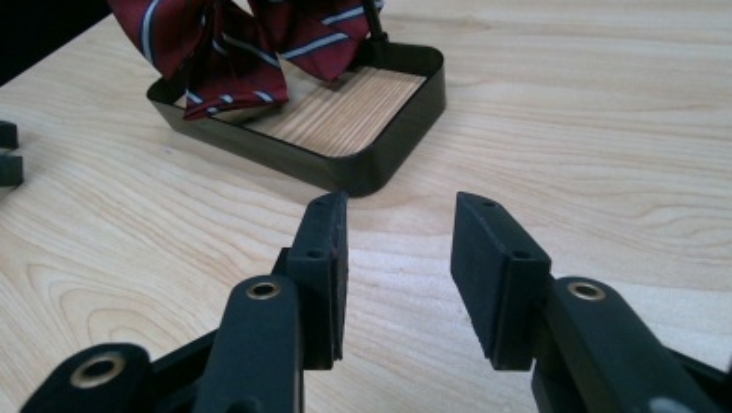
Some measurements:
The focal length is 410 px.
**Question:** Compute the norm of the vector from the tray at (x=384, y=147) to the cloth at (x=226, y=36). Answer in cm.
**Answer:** 12.3cm

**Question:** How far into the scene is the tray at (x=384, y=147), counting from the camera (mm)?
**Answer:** 199mm

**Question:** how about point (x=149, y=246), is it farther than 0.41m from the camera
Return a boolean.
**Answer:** false

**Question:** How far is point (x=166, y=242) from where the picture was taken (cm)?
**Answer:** 22.7cm

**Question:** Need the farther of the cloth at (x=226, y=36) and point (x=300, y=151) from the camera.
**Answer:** the cloth at (x=226, y=36)

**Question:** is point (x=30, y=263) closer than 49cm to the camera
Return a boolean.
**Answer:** true

